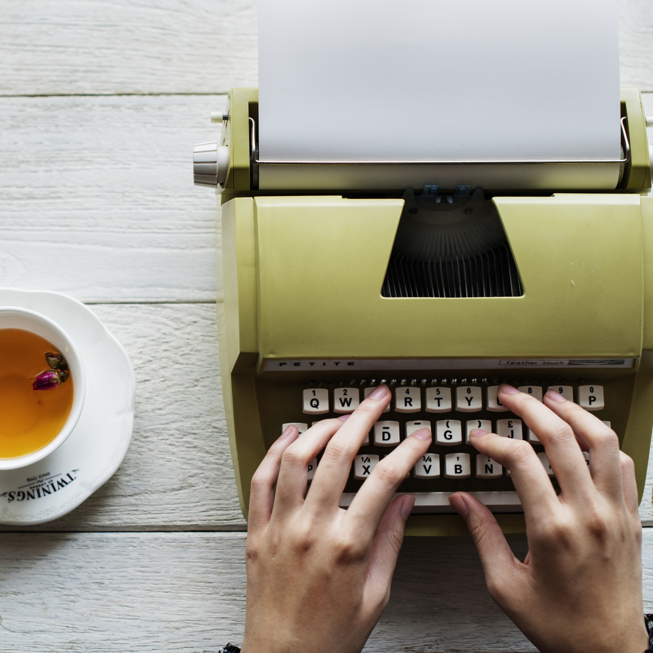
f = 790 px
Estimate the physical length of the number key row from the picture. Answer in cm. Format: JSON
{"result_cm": 17.5}

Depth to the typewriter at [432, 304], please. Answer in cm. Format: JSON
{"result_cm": 44.0}

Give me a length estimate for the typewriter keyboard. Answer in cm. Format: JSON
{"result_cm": 19.6}

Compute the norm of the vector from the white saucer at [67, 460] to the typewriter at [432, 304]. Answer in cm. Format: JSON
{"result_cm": 25.4}

